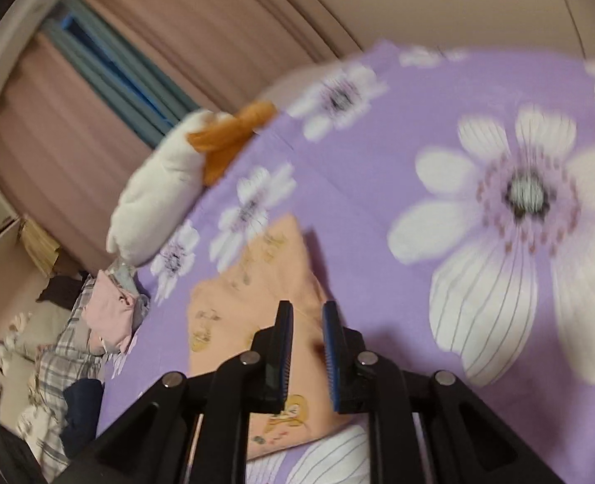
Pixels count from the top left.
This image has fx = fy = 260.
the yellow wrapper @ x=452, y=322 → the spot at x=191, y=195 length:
not in frame
